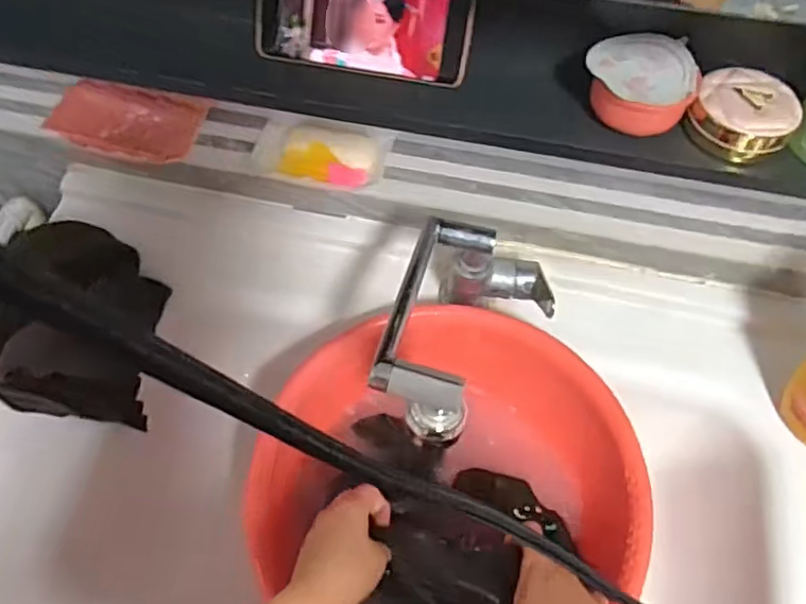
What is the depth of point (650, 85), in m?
0.46
